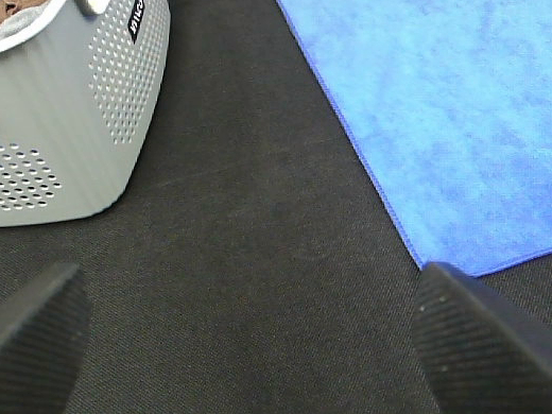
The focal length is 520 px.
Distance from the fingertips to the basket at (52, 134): 29.3 centimetres.
